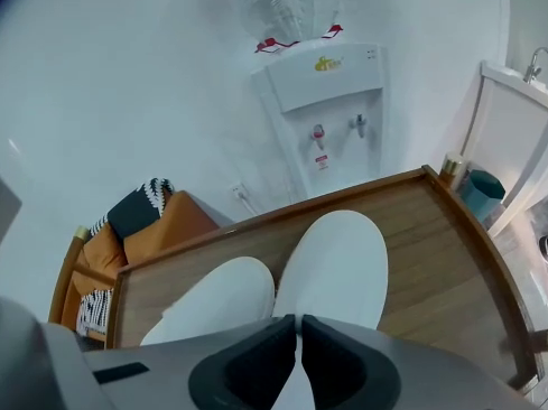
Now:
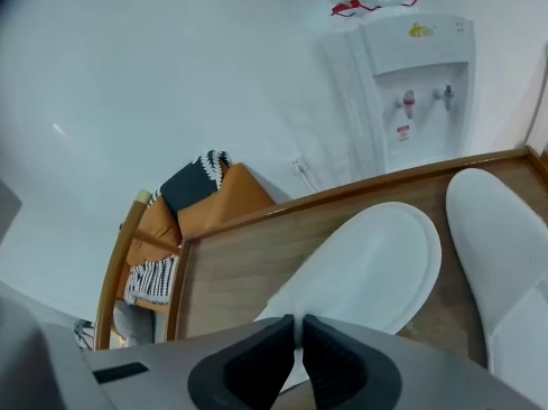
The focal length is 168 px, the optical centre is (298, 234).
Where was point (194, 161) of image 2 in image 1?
[138, 189]
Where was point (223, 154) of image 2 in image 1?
[166, 181]
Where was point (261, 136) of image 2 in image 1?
[201, 164]
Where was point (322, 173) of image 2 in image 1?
[262, 198]
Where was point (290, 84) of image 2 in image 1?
[225, 116]
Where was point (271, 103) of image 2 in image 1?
[208, 134]
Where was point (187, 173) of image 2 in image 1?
[131, 200]
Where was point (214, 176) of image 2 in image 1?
[157, 204]
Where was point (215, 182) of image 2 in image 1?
[158, 209]
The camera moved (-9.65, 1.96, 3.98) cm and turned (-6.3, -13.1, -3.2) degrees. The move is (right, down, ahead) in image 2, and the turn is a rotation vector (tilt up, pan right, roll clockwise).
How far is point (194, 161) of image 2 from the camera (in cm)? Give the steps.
Same point in image 1: (138, 189)
Lens distortion: too large to triangulate
Depth ≈ 71.8 cm
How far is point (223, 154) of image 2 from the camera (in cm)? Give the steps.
Same point in image 1: (166, 181)
Lens distortion: too large to triangulate
Depth ≈ 72.2 cm
